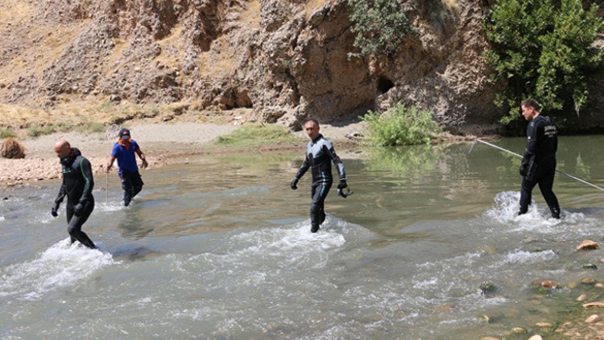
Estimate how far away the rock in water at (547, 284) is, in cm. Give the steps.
Edges: (533, 282), (557, 285)
Actual size: about 25.9 cm
Size in pixels = sqrt((557 - 533)^2 + (285 - 282)^2) = 24 px
Focal length: about 560 px
Distance = focal length * actual size / size in pixels = 560 * 25.9 / 24 = 604.3 cm
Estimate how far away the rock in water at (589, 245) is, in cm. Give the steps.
Edges: (576, 247), (599, 246)
Actual size: about 29.2 cm
Size in pixels = sqrt((599 - 576)^2 + (247 - 246)^2) = 23 px
Distance = focal length * actual size / size in pixels = 560 * 29.2 / 23 = 711.0 cm
